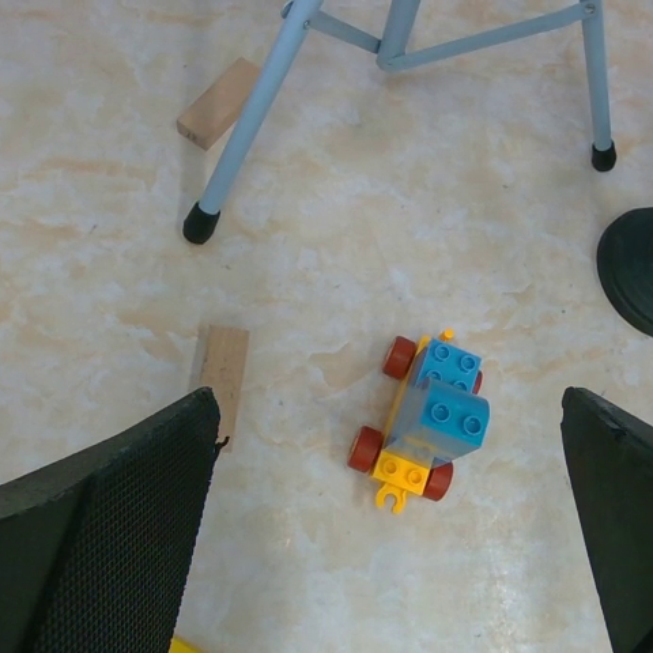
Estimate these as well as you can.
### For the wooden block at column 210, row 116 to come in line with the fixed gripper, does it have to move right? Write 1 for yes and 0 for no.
1

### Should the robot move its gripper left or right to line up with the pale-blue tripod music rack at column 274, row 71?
Left.

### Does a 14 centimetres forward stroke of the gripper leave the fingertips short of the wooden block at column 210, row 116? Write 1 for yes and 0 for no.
1

